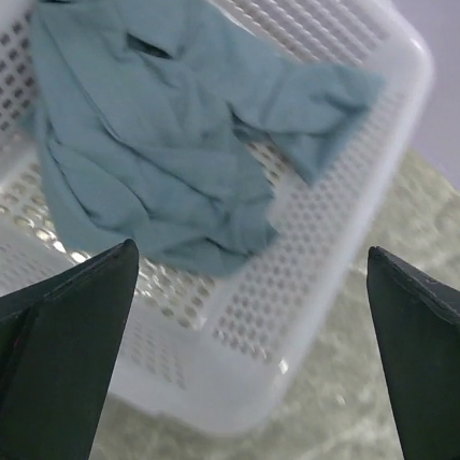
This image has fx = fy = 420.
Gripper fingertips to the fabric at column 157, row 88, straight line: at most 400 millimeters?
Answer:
yes
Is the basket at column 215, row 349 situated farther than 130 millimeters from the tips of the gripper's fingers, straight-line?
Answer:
yes
